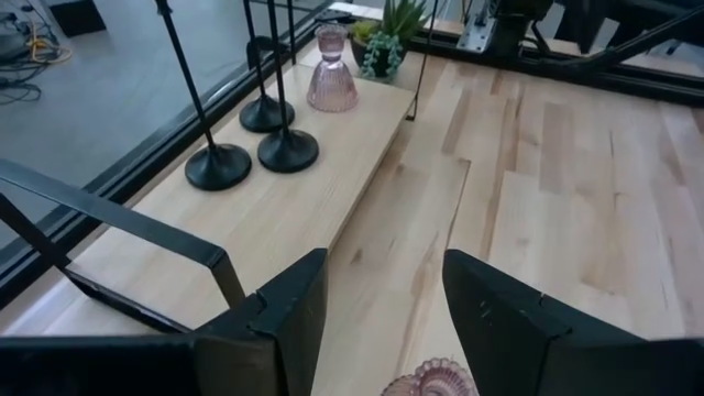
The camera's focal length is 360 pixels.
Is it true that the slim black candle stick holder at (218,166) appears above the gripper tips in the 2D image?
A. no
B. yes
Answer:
B.
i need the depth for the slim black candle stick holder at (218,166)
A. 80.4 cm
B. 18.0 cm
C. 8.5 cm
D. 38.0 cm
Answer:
D.
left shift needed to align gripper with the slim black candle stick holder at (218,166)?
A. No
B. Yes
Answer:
B.
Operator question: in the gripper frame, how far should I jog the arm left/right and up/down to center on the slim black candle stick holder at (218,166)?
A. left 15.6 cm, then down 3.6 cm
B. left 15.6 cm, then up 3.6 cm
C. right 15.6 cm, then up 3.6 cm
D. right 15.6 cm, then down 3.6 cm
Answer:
A.
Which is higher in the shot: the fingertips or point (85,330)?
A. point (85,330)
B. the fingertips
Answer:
B.
